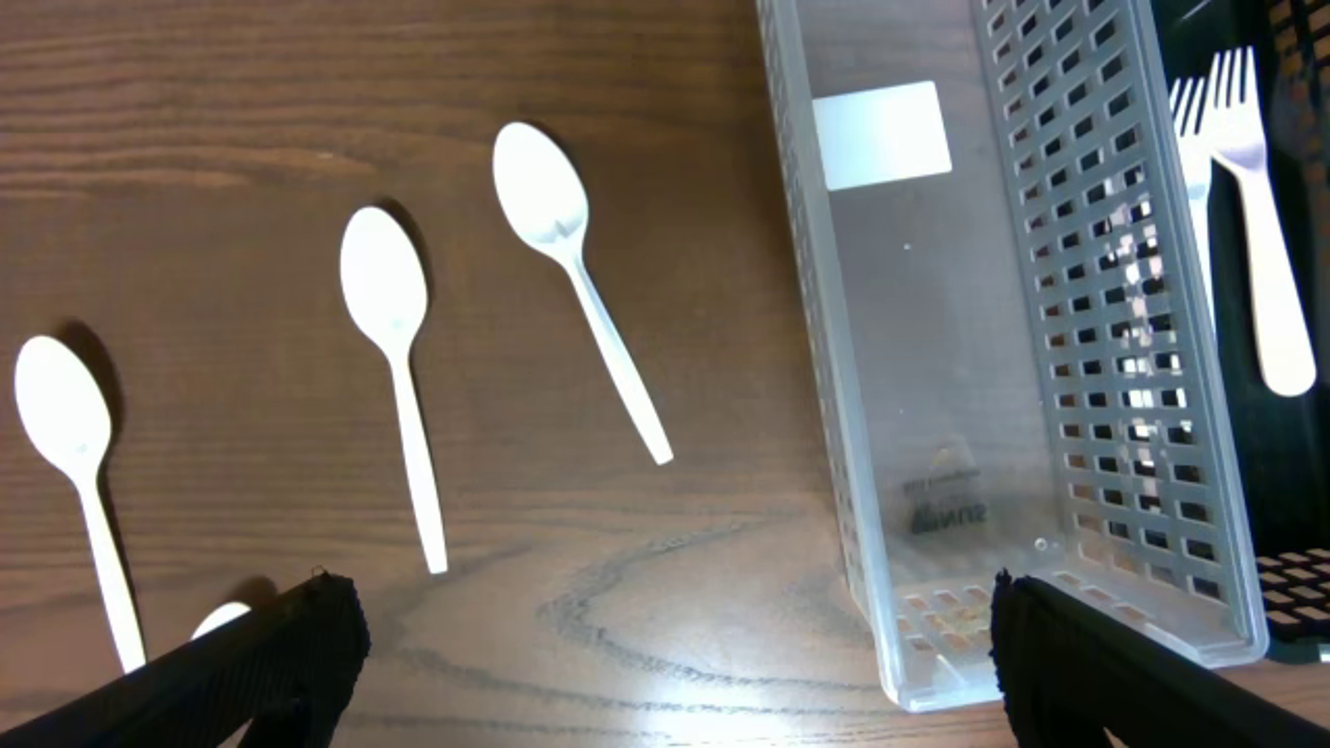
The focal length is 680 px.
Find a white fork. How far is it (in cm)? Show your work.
Location: (1231, 123)
Endpoints: (1219, 52), (1287, 395)
Apparent span = sqrt((1287 - 1219)^2 + (395 - 52)^2) = 350 px
Real span ≈ 16.0 cm
Depth = focal length * real span / apparent span = 680 * 16.0 / 350 = 31.1 cm
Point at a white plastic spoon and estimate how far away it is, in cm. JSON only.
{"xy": [385, 291], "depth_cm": 31.0}
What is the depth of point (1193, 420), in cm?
22.9
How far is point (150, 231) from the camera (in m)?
0.319
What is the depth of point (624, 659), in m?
0.309
